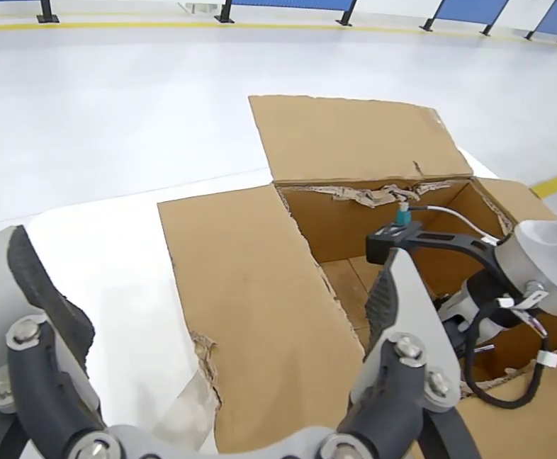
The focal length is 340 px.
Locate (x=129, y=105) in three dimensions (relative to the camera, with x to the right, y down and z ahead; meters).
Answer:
(-0.799, -0.678, 1.731)

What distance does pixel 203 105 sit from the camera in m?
1.924

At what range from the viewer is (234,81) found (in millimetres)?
2212

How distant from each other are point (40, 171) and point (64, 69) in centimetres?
90.8

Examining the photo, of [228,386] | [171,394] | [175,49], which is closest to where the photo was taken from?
[228,386]

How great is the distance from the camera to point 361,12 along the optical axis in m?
3.592

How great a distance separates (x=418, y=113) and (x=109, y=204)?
46.6cm

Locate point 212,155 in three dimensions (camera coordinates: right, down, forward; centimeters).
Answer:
(-32.2, -36.7, 165.9)

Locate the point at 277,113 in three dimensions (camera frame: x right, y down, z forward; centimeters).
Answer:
(-0.1, -13.3, 39.7)

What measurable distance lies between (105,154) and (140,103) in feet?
1.592

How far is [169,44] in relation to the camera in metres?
2.333

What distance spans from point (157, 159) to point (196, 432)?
1.404 metres

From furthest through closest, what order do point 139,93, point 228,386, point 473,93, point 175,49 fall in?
point 473,93
point 175,49
point 139,93
point 228,386

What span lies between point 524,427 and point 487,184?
0.333 meters

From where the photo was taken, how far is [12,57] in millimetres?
1734

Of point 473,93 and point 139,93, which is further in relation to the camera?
point 473,93

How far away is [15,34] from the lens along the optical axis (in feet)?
6.248

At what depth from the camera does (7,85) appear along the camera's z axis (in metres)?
1.566

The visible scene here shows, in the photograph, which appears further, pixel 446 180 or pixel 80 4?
pixel 80 4

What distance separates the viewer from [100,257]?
0.409 meters

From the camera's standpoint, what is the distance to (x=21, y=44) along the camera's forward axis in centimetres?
185.4

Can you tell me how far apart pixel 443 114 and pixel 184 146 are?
202.8cm

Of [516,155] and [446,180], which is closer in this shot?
[446,180]
